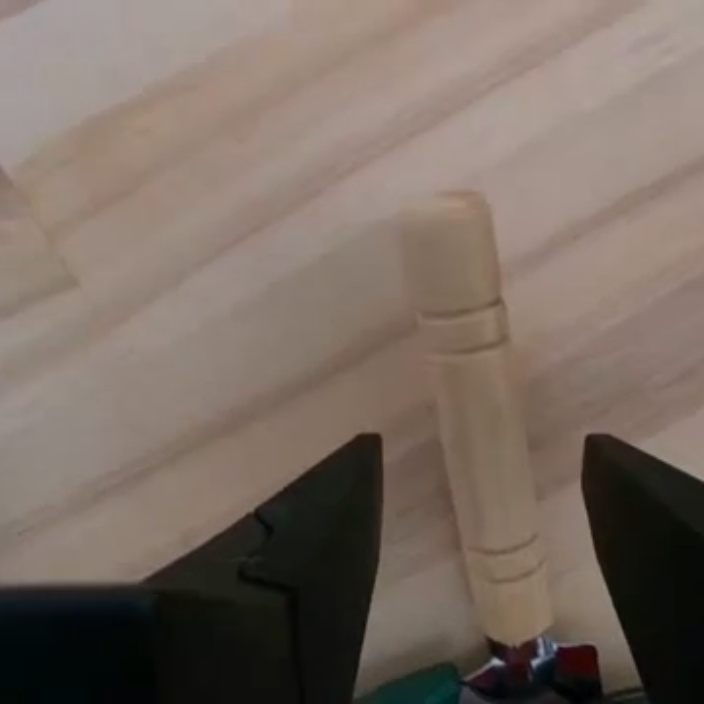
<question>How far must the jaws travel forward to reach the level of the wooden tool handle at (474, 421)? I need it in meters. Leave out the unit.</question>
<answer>0.013</answer>
